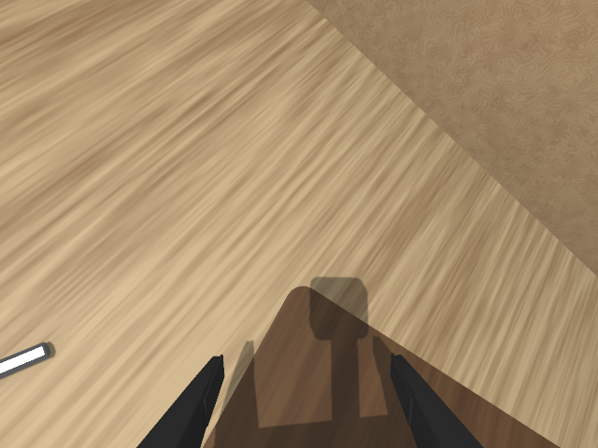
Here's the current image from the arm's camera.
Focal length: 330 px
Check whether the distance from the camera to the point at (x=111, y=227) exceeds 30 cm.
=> No
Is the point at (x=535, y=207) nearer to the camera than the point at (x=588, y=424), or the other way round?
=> The point at (x=588, y=424)
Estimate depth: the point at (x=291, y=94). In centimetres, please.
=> Approximately 25.9 cm
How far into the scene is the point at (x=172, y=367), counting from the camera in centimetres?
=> Approximately 18.6 cm
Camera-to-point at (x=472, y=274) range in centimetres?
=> Approximately 26.5 cm
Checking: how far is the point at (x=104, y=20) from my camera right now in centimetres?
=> Approximately 22.8 cm
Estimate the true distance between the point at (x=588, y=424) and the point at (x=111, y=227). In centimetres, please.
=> Approximately 37.4 cm
